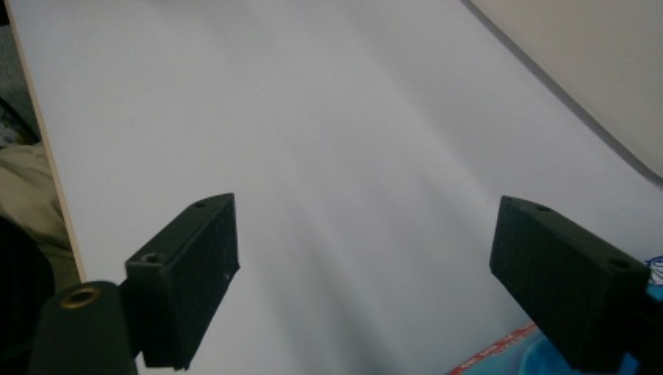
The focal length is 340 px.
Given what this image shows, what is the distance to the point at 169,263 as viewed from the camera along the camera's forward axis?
63 millimetres

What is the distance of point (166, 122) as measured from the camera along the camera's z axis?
22.8 centimetres

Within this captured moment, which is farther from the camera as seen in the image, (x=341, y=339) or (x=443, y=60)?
(x=443, y=60)

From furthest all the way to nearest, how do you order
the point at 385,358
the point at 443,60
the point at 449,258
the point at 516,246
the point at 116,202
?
the point at 443,60
the point at 116,202
the point at 449,258
the point at 385,358
the point at 516,246

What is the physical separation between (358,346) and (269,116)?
0.489ft

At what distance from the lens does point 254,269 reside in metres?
0.18

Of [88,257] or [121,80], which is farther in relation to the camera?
[121,80]

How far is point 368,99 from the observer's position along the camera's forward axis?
228mm

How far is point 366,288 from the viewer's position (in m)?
0.17

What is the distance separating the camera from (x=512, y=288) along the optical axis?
0.09 metres

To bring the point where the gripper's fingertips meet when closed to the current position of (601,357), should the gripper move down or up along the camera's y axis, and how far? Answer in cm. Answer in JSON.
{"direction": "down", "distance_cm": 2.7}

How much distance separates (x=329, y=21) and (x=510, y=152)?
0.17 m

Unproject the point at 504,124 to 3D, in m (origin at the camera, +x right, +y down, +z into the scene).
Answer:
(0.109, -0.040, 0.214)

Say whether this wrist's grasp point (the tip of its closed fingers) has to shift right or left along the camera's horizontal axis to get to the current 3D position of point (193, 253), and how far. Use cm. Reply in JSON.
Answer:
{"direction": "left", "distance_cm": 3.8}

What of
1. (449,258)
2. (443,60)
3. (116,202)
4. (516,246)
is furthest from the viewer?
(443,60)

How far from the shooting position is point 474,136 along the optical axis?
0.692ft

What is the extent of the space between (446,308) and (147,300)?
143 mm

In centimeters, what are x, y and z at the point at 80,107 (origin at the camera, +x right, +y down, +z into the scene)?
(-17.7, -5.7, 23.8)

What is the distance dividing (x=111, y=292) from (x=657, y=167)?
25.0cm

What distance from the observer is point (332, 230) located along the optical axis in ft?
0.61

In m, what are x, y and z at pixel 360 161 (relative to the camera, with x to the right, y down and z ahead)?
(0.018, -0.016, 0.206)

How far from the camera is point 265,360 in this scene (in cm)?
15.9

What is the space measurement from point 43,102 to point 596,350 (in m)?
0.33

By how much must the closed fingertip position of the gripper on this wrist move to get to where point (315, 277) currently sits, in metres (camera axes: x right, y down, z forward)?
(-0.017, 0.040, 0.064)

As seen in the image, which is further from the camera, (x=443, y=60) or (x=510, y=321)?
(x=443, y=60)

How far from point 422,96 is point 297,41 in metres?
0.10

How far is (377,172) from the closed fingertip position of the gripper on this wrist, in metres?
0.09
